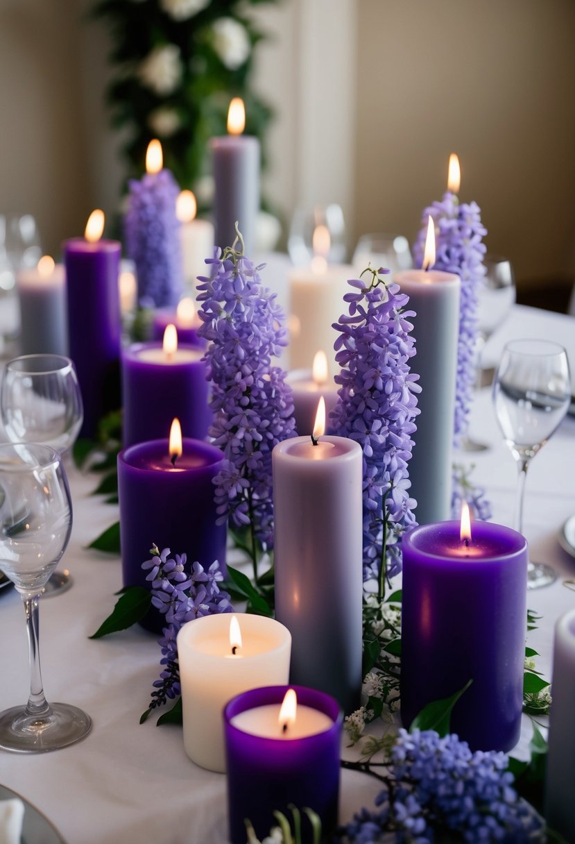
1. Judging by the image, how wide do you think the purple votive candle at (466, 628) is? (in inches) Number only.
3
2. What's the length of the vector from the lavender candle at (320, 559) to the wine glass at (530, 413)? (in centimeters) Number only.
32
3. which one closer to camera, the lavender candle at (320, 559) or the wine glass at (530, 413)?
lavender candle
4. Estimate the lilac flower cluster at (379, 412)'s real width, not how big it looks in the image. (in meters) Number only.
0.06
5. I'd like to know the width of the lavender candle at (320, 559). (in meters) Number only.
0.06
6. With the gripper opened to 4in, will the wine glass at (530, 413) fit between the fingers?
yes
